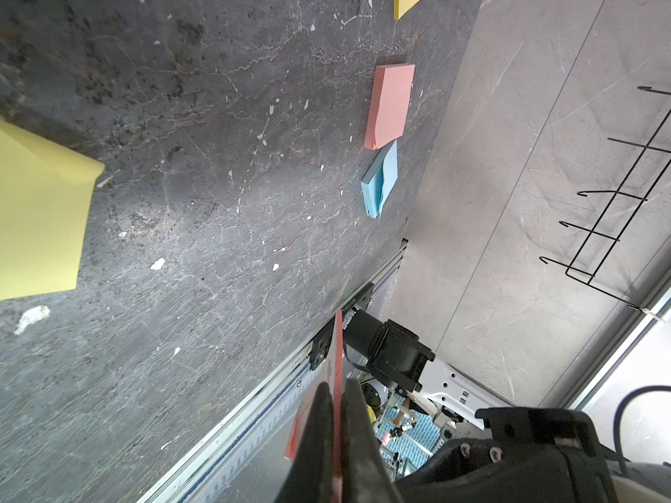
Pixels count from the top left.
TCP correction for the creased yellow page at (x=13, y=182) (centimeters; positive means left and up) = +11.1, +6.1
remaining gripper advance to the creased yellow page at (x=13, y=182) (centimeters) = 3.1
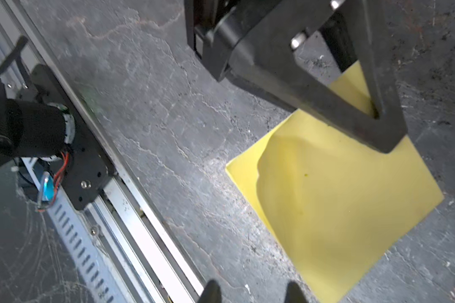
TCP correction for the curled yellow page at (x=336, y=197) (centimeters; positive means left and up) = -3.5, +0.7
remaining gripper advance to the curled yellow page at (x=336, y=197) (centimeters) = 3.9
